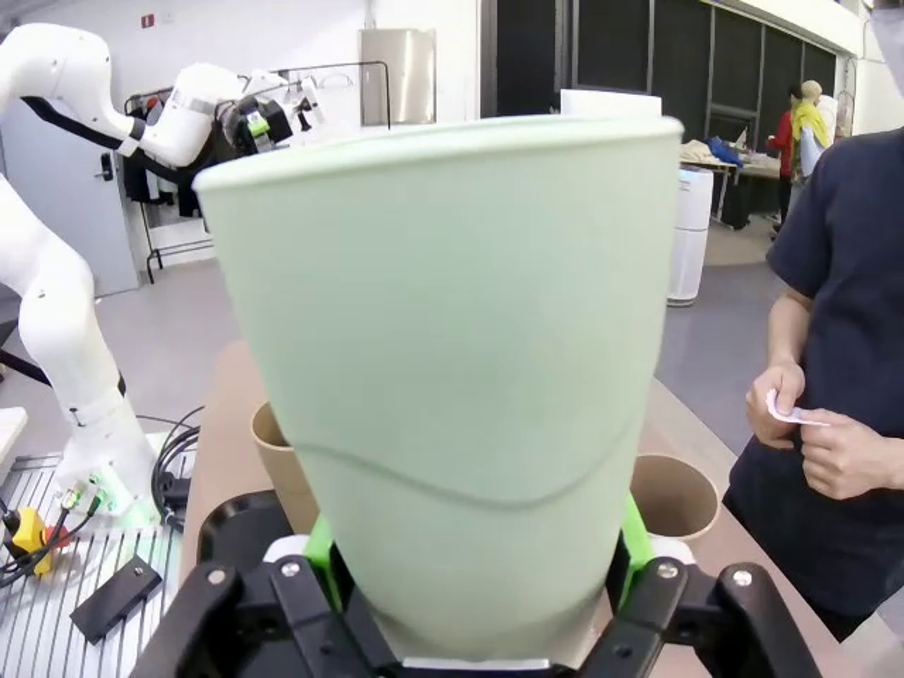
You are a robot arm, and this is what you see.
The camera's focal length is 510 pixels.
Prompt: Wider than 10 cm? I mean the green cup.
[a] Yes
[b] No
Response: b

